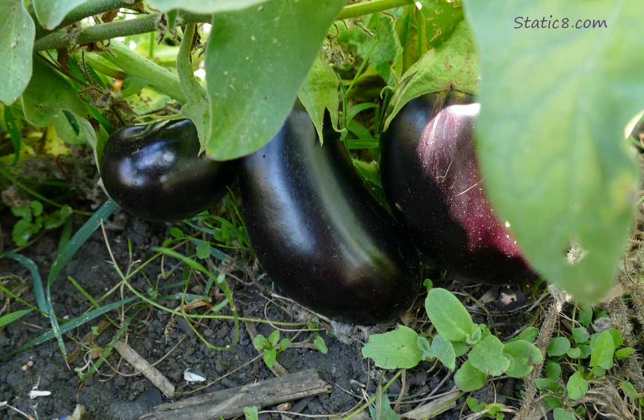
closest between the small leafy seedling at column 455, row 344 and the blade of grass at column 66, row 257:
The small leafy seedling
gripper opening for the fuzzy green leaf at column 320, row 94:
2.4 cm
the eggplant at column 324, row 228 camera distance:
49.7 cm
